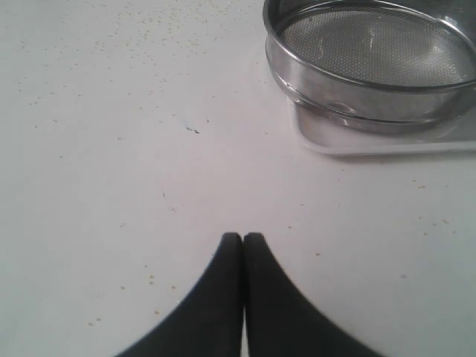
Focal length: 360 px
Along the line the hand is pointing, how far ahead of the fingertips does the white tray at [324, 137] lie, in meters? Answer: 0.193 meters.
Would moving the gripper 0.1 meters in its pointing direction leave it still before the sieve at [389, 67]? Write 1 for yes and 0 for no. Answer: 1
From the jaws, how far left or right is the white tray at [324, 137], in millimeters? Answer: 72 millimeters to the right.
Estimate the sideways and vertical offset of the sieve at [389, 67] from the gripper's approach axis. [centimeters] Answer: 13.8 centimeters to the right; 3.5 centimeters up.
